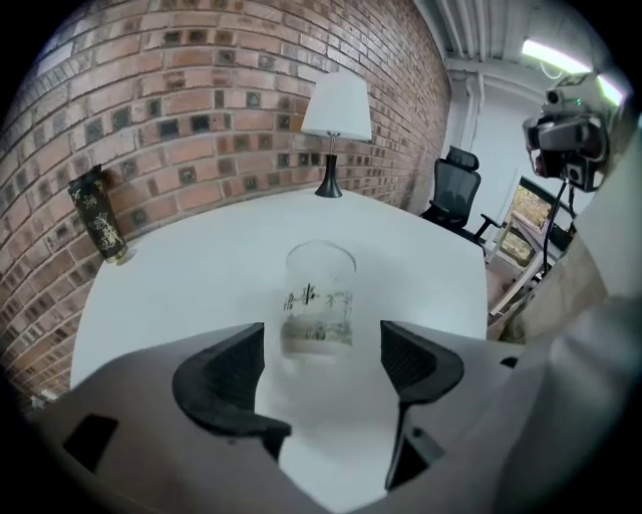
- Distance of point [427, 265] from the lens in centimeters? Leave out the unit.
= 23.5
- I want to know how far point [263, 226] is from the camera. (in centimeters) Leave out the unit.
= 30.7
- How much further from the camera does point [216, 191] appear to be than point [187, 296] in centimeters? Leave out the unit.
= 19.3
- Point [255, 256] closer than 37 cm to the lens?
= Yes.
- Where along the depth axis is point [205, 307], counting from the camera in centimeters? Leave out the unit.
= 15.0
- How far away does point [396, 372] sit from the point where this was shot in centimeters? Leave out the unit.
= 6.5
